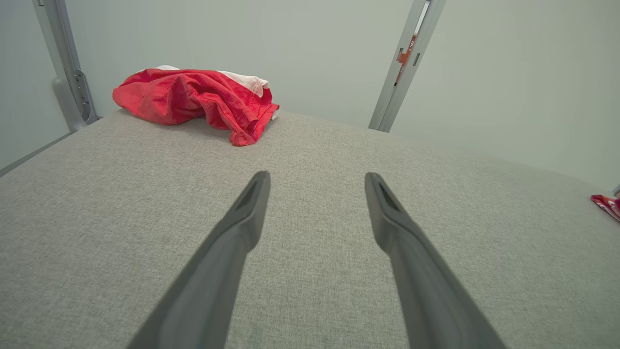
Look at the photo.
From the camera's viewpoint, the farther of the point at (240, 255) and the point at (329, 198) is the point at (329, 198).
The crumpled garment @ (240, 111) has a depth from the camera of 0.31 metres.
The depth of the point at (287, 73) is 0.72 metres.
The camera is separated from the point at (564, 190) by 0.43 metres.
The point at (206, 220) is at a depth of 0.21 metres.
